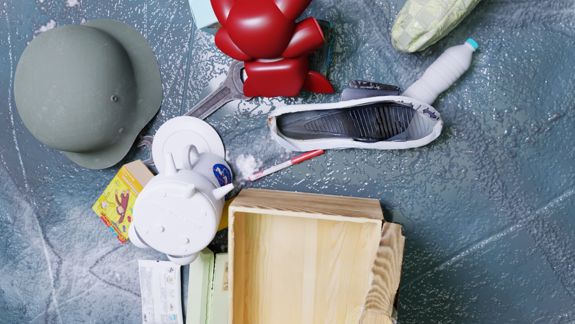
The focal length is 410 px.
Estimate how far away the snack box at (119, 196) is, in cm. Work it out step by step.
Endpoints: (149, 169), (107, 227)
True size: about 12.8 cm
Size in pixels = sqrt((149 - 107)^2 + (227 - 169)^2) = 72 px
Distance = focal length * true size / size in pixels = 410 * 12.8 / 72 = 72.9 cm
